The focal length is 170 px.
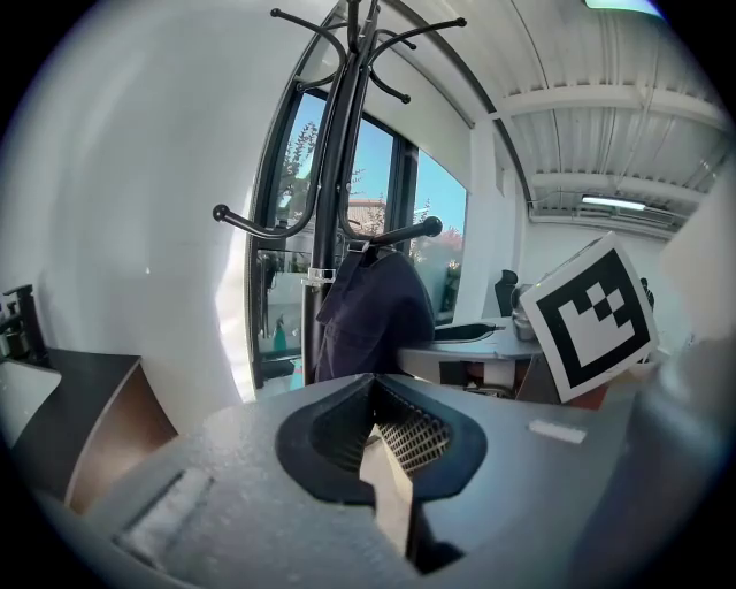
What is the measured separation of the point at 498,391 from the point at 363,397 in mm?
101

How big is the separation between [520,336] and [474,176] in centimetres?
181.6

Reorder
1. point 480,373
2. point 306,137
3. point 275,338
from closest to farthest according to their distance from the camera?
point 480,373 < point 306,137 < point 275,338

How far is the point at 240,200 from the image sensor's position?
1.021 ft

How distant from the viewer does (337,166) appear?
18.6 cm

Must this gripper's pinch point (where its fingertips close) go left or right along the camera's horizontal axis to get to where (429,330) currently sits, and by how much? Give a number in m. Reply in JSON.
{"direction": "right", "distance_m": 0.049}

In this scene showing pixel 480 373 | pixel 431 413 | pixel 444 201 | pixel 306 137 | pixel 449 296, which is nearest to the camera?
pixel 431 413

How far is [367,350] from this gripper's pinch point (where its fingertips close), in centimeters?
3.6

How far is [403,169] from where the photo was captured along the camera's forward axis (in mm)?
900

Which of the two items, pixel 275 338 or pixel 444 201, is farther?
pixel 444 201

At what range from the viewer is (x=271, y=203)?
566mm

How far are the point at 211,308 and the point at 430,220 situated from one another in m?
0.465

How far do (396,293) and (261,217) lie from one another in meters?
0.634

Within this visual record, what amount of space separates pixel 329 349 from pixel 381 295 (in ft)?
0.222

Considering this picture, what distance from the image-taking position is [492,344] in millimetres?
114

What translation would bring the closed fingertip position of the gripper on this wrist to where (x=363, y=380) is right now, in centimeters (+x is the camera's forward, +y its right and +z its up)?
(-1.4, -1.1, 0.2)

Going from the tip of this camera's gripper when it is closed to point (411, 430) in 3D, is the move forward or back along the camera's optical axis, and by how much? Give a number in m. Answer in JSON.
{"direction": "back", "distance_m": 0.037}

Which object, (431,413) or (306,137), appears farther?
(306,137)

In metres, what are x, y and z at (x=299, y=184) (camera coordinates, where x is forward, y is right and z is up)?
(0.619, -0.288, 0.445)

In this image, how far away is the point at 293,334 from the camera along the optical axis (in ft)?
2.981

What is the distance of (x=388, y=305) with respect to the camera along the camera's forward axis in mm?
143

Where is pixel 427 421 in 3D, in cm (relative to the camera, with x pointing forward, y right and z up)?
(6.4, 2.5, -5.7)

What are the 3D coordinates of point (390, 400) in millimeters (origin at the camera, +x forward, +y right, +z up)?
(87, 11, -60)

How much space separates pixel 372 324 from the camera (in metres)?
0.144

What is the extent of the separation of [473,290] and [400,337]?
151.1 cm

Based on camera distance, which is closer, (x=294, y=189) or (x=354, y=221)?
(x=294, y=189)

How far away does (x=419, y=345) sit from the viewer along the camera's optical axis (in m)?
0.145
